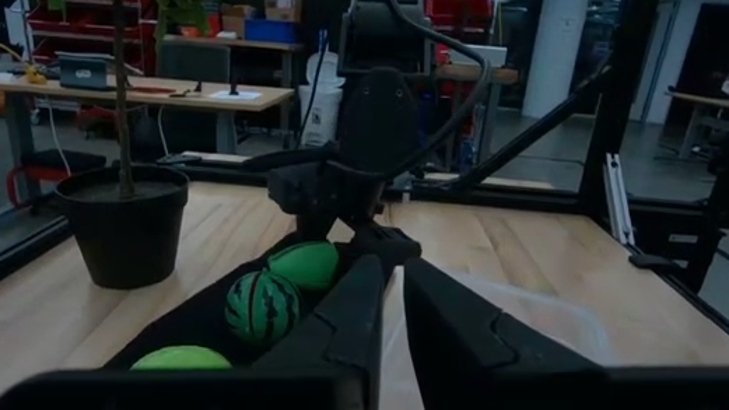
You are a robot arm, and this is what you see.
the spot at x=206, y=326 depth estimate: 15.3 inches.
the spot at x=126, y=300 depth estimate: 16.9 inches.
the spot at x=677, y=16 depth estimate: 195.6 inches.
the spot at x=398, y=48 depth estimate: 14.9 inches.
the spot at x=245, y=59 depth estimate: 177.5 inches.
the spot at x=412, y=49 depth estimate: 14.9 inches.
